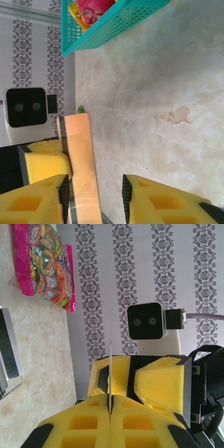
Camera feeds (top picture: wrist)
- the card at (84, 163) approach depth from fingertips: 1.1 in
